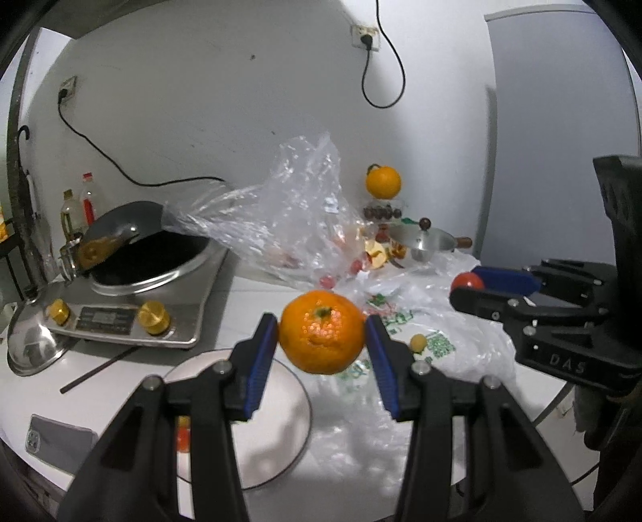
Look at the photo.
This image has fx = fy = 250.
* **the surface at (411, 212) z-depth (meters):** 0.804
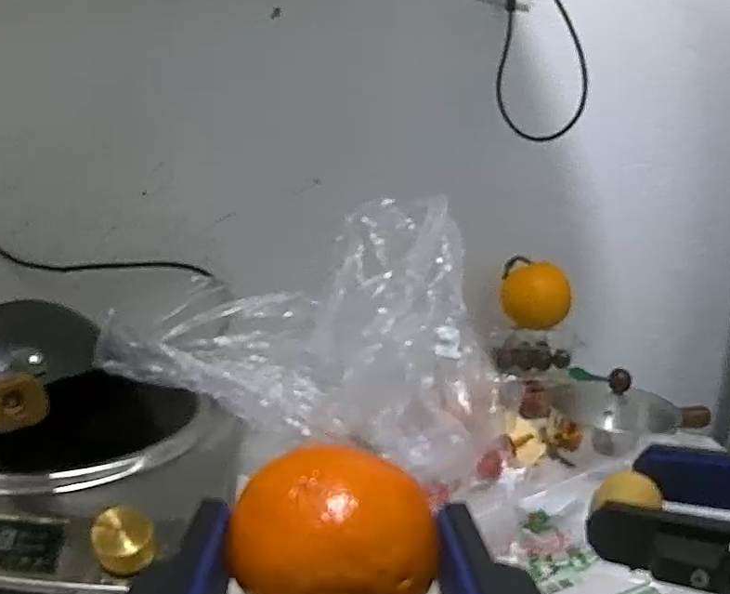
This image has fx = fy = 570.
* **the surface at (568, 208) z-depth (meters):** 0.850
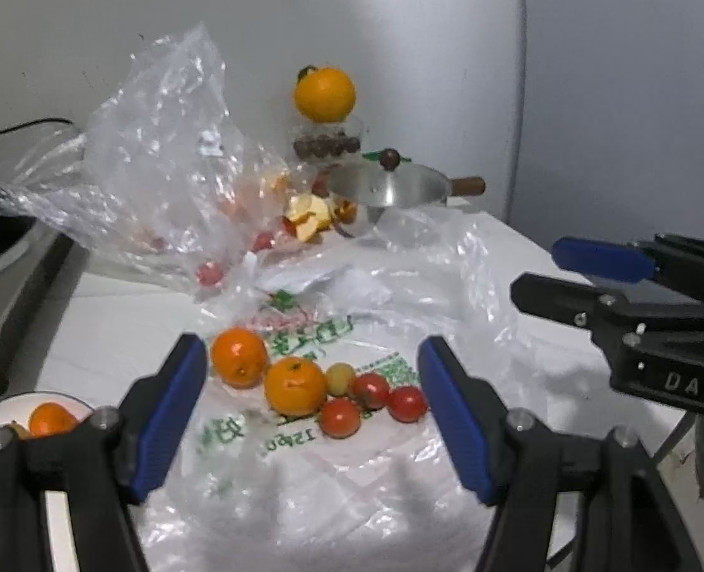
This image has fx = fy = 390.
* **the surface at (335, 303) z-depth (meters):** 0.354
